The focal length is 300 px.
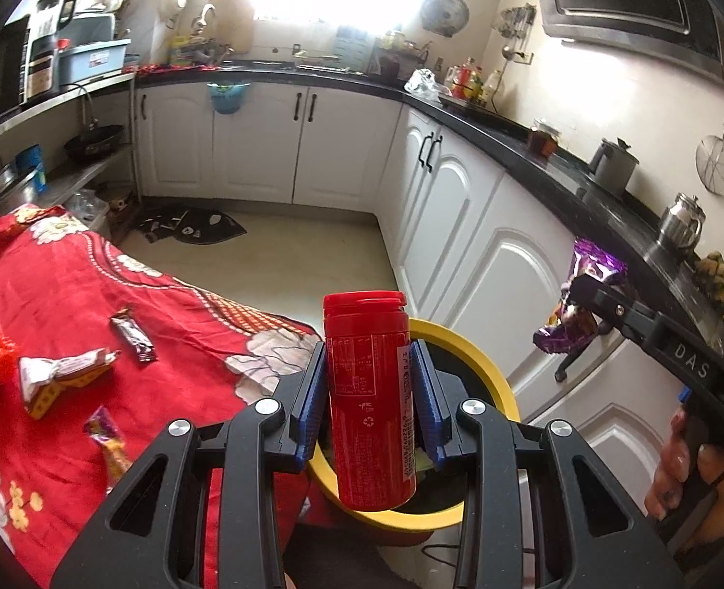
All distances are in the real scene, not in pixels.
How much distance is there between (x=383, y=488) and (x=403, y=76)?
178.4 cm

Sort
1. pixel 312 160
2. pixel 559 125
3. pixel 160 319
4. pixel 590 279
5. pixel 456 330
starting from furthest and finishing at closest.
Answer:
pixel 312 160 > pixel 559 125 > pixel 456 330 > pixel 160 319 > pixel 590 279

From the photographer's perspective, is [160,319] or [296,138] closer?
[160,319]

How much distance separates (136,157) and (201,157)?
373 mm

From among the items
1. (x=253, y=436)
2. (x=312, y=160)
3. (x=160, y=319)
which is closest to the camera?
(x=253, y=436)

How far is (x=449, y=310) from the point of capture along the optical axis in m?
0.70

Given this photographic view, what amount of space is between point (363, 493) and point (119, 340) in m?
0.26

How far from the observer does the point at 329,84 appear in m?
0.99

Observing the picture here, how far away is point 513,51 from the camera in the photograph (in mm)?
1018

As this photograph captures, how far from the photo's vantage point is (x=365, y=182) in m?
1.35

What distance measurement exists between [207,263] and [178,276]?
13.8 cm

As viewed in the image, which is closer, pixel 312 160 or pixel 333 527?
pixel 333 527

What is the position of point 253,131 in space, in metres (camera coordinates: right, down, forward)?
(-0.477, -0.706, 1.088)

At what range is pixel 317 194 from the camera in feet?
4.49

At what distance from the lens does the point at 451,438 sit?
0.238 feet

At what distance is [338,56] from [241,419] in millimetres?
1806

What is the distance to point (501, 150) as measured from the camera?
1.507ft

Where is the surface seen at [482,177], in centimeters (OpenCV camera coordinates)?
(26.7, -25.6, 58.0)

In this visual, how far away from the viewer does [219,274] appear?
1082mm

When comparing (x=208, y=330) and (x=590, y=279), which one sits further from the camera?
(x=208, y=330)

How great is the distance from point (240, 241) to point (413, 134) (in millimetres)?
876

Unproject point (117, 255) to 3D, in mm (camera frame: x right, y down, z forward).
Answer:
(-324, -47, 291)

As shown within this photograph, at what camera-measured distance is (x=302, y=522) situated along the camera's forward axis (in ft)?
0.83
